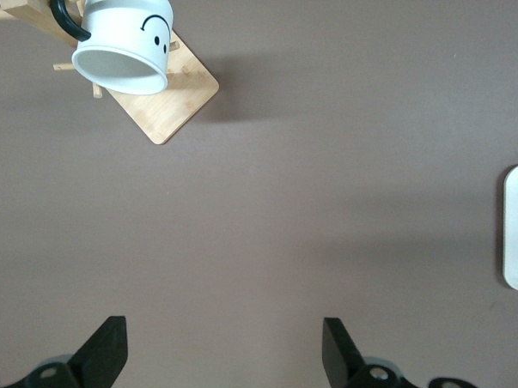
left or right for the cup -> Left.
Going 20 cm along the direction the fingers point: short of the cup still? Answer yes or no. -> No.
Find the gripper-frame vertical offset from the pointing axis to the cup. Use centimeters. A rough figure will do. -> Up by 21 cm.
